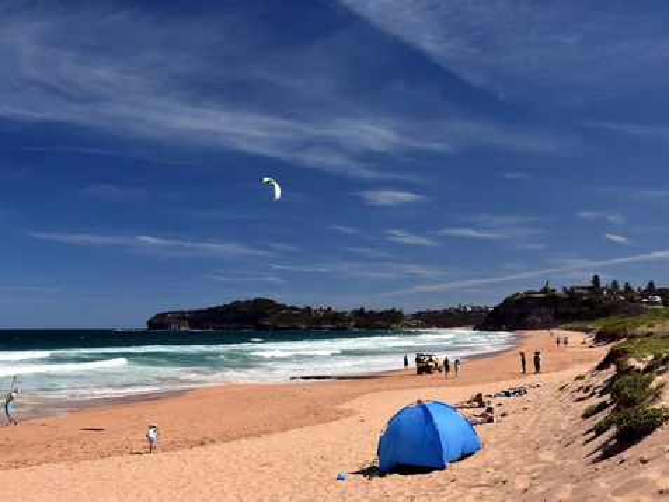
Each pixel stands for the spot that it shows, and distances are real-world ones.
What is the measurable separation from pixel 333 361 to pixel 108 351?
33.5 m

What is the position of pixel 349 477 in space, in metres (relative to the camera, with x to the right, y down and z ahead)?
(0.28, 4.18, 11.07)

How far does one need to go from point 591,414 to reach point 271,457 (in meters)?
6.78

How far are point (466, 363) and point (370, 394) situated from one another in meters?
21.4

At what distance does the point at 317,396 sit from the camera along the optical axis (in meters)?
25.8

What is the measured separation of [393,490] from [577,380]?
810 centimetres

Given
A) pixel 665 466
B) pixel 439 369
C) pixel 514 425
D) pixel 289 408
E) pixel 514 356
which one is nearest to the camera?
pixel 665 466

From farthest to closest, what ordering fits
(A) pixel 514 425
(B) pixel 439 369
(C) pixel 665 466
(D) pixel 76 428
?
1. (B) pixel 439 369
2. (D) pixel 76 428
3. (A) pixel 514 425
4. (C) pixel 665 466

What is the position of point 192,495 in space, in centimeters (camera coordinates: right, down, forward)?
(-251, 434, 1062)

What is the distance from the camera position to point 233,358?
55.4 meters

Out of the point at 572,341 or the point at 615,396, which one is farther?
the point at 572,341

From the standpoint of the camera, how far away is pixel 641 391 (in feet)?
33.0

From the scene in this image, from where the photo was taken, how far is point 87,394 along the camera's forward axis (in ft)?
91.5

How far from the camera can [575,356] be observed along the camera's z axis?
40.1m

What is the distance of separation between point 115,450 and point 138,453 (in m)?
0.92

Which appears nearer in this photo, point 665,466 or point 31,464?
point 665,466

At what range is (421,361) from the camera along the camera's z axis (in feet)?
117

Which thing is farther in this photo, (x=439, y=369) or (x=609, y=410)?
(x=439, y=369)

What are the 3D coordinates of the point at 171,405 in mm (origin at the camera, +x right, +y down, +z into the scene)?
(-6445, 6145, 23726)

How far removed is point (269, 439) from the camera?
51.9 ft

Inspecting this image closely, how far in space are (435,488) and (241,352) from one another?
57600 millimetres

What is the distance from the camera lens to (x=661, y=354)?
12.3m

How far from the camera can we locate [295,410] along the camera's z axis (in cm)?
2191
